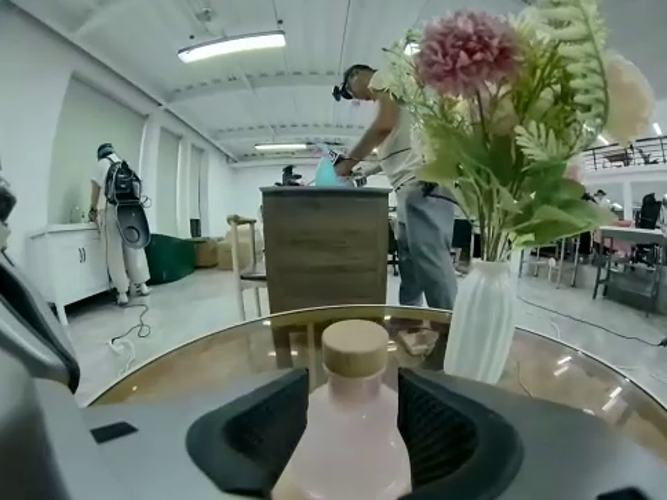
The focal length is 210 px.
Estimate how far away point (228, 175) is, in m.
4.463
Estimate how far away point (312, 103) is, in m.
2.949
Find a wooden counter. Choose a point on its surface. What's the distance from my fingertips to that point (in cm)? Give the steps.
Where the fingertips would meet: at (339, 361), depth ≈ 10.7 cm
Wooden counter: at (327, 248), depth ≈ 74.4 cm
Ahead = object depth - fingertip depth = 74.4 - 10.7 = 63.7 cm
Right of the fingertips ≈ -8.5 cm
Down from the fingertips ≈ -11.1 cm
Distance = √(ahead² + right² + down²) = √(63.7² + (-8.5)² + (-11.1)²) = 65.2 cm
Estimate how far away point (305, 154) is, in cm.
434.8
